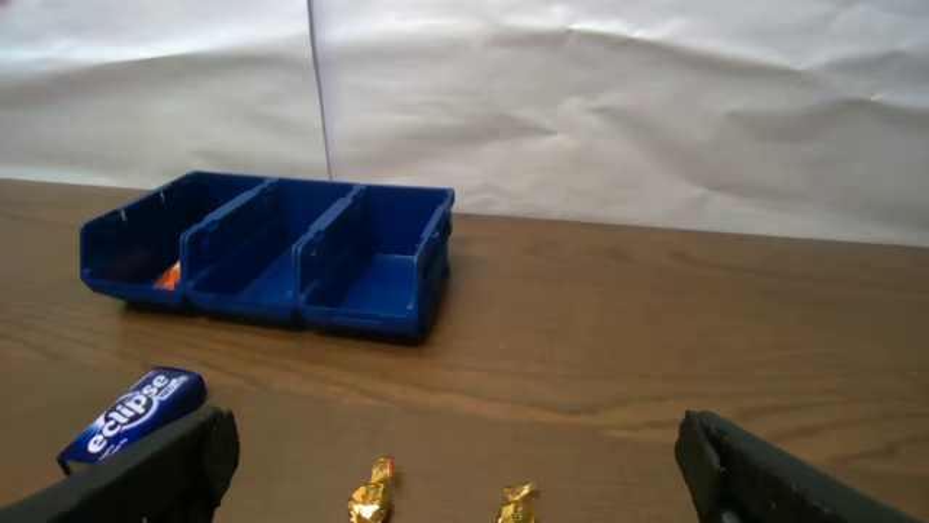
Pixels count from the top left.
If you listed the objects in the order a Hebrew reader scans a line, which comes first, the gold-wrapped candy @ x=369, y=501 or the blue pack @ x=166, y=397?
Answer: the gold-wrapped candy
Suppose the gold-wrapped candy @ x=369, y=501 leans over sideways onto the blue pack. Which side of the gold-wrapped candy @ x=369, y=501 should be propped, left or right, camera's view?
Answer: left
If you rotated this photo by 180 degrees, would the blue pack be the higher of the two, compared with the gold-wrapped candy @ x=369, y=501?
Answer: no
